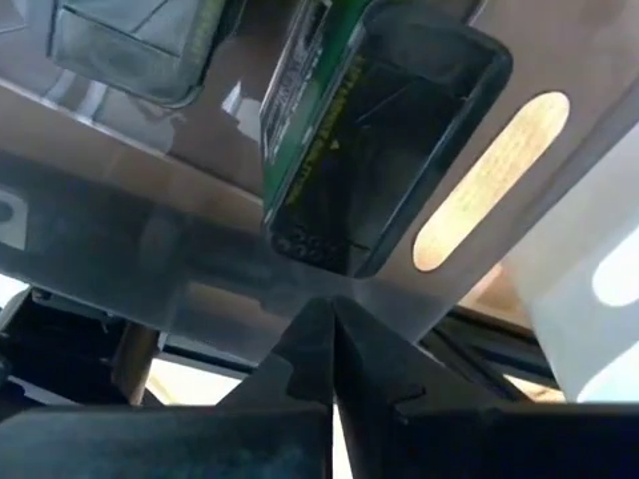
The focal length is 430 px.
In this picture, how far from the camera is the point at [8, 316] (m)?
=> 0.114
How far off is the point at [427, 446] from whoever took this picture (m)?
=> 0.049
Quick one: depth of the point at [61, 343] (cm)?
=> 11.7
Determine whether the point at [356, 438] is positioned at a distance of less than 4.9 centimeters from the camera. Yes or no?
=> no
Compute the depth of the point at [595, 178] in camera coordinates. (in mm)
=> 171
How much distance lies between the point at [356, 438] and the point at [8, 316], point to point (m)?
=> 0.103
